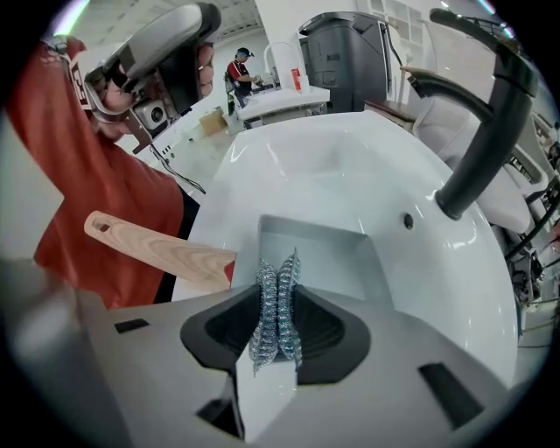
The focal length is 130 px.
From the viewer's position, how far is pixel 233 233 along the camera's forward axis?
0.504 ft

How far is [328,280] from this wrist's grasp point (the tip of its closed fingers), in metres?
0.12

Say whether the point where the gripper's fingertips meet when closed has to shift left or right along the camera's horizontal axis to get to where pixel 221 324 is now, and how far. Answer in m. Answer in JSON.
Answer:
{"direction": "left", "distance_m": 0.026}

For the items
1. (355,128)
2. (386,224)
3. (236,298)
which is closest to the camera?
(236,298)

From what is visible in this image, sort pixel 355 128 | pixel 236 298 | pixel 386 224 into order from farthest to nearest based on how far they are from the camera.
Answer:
pixel 355 128
pixel 386 224
pixel 236 298

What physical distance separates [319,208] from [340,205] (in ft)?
0.15

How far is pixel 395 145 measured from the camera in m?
0.17

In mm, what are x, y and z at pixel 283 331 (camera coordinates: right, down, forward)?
(2, 82, 84)

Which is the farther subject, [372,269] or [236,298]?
[372,269]

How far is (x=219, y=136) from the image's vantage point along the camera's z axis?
112.64 inches

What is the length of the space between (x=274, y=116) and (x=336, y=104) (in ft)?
1.88

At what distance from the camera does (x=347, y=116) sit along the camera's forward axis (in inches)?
10.61

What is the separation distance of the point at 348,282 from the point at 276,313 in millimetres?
140

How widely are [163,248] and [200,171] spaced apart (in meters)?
2.53

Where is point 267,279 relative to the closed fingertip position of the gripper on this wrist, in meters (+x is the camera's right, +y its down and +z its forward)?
(-0.004, -0.006, -0.002)

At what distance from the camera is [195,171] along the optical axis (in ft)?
6.80

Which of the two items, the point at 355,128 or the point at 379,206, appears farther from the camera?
the point at 355,128

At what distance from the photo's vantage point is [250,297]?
0.280 ft

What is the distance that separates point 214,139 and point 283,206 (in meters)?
3.66

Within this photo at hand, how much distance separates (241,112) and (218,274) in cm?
76.1

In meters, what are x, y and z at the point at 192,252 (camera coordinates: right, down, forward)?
(-0.072, 0.024, 0.096)

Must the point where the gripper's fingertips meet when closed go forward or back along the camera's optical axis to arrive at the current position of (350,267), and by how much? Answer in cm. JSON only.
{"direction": "forward", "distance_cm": 8.6}

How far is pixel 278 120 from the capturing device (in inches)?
23.54

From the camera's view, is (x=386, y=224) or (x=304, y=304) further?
(x=386, y=224)

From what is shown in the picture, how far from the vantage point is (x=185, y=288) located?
113mm

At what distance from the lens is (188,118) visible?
273.0cm

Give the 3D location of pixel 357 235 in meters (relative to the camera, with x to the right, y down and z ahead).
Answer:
(0.132, 0.022, 0.208)
